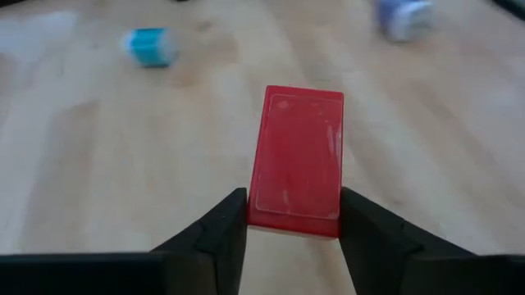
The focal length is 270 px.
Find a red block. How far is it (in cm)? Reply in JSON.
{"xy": [296, 176], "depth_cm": 10.1}
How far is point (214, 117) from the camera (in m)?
0.213
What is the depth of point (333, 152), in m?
0.104
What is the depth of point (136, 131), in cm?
21.9
